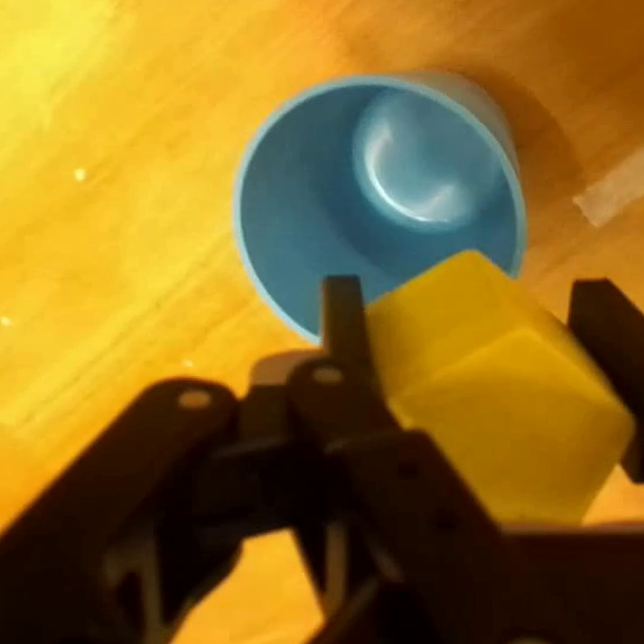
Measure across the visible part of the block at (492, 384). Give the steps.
Actual size ≈ 5.0 cm
Opposite edges: (398, 288), (598, 492)
Size in pixels = √((598 − 398)² + (492 − 288)²) = 286 px
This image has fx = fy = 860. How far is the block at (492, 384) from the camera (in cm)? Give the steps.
Distance from the camera = focal length × actual size / size in pixels = 860 × 5.0 / 286 = 15.0 cm
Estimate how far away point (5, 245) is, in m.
0.362
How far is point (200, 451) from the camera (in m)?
0.108
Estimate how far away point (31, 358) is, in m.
0.379
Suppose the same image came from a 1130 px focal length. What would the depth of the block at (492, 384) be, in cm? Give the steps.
Distance from the camera = focal length × actual size / size in pixels = 1130 × 5.0 / 286 = 19.8 cm
